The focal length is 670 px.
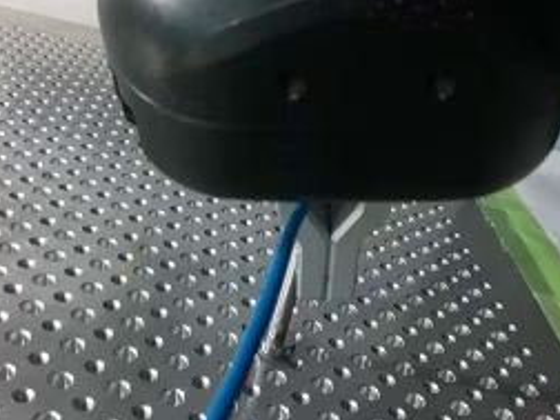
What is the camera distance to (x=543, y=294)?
1.299 feet

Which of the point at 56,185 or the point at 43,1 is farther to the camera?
the point at 43,1

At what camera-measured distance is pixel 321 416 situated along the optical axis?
256 millimetres

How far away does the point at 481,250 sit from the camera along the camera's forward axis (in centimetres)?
43.0

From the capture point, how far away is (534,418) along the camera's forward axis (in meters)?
0.287

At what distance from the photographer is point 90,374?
0.798 ft

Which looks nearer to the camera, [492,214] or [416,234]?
[416,234]

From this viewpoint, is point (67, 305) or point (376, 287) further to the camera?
point (376, 287)

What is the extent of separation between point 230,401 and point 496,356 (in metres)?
0.147

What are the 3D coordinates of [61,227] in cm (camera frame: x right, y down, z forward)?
(-10.6, 0.9, 32.8)

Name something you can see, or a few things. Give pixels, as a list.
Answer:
- blue cable (238, 367)

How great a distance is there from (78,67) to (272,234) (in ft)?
0.873

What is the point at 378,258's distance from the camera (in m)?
0.384

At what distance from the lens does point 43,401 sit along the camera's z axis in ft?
0.743

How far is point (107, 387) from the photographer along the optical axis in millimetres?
242

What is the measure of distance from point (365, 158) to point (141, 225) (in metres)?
0.271

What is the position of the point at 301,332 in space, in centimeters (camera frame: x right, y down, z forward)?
(0.9, 5.5, 30.0)

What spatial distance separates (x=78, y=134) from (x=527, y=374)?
0.299m
